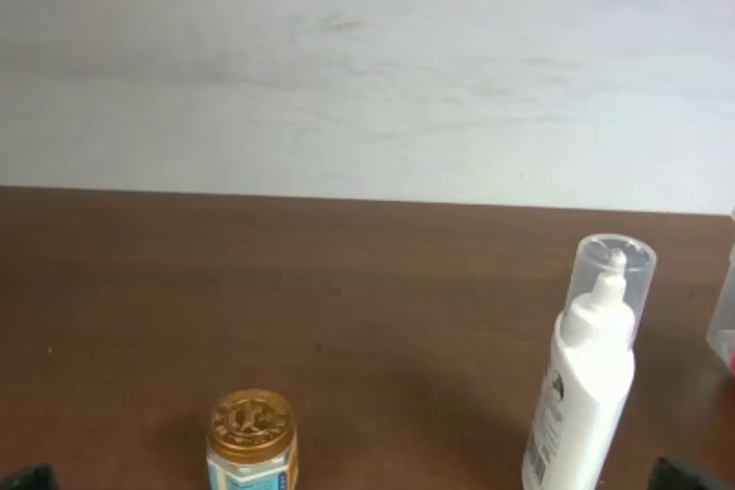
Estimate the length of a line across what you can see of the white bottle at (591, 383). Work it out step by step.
Real size ~ 3.2 cm
Endpoints: (547, 373), (626, 391)
Size in the image = sqrt((626 - 547)**2 + (391 - 373)**2) = 81 px
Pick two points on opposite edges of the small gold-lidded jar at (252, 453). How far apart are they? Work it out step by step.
Real size ~ 4.0 cm
Endpoints: (207, 456), (295, 451)
Size in the image = sqrt((295 - 207)**2 + (456 - 451)**2) = 88 px
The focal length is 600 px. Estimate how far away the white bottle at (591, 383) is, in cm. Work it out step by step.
Distance = focal length * real size / size in the image = 600 * 3.2 / 81 = 23.7 cm
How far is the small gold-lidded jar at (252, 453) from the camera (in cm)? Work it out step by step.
Distance = focal length * real size / size in the image = 600 * 4.0 / 88 = 27.3 cm
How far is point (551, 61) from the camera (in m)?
0.56
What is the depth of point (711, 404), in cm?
37.2
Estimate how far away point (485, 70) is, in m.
0.57
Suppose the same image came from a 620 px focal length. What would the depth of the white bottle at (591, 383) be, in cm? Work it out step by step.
Distance = focal length * real size / size in the image = 620 * 3.2 / 81 = 24.5 cm
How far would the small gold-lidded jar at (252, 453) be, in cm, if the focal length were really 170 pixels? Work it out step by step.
Distance = focal length * real size / size in the image = 170 * 4.0 / 88 = 7.7 cm
